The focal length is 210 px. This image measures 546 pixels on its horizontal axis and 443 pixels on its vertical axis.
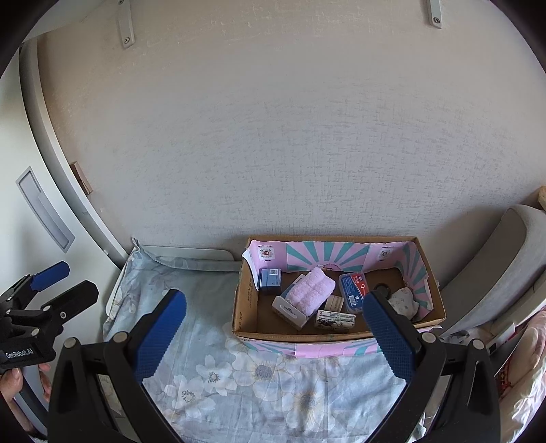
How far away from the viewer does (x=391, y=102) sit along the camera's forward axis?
191mm

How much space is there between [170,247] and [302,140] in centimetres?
35.7

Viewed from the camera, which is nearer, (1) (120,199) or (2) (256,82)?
(2) (256,82)

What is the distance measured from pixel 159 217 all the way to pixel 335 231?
0.33 meters

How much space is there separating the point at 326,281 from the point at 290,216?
123 mm

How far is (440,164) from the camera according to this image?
23.2cm

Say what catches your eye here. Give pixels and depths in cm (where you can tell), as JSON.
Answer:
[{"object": "floral blue cloth", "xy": [259, 375], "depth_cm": 28.8}, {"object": "pink towel roll", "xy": [312, 289], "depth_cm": 32.0}, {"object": "white carton", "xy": [334, 319], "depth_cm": 29.0}, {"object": "cardboard box", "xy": [245, 307], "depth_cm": 29.0}, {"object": "recessed handle", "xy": [44, 211]}, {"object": "grey cushioned seat", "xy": [501, 272]}]

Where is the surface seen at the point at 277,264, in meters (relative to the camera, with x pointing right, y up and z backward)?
(0.007, -0.064, -0.383)

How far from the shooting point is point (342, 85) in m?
0.19

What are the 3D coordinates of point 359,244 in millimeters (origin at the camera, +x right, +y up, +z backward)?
(146, -24, -338)

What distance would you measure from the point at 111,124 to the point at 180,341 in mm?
393

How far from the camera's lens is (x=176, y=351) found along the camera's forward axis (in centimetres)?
30.5

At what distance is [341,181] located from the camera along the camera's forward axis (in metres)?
0.28

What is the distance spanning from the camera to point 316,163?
0.27 m

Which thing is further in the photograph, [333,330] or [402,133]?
[333,330]

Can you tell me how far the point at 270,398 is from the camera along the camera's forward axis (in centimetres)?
25.6

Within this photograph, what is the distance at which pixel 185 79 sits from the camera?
19.3 cm

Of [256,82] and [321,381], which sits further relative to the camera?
[321,381]
